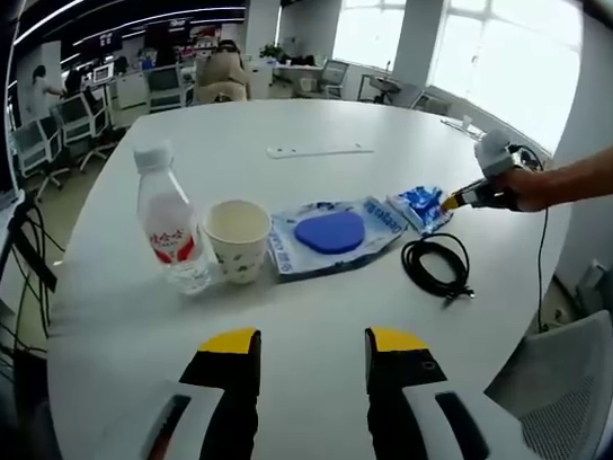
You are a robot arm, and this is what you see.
* **depth reading for pixel (195, 235):** 8.1in
* **small blue plastic tissue pack (x, y):** (422, 205)
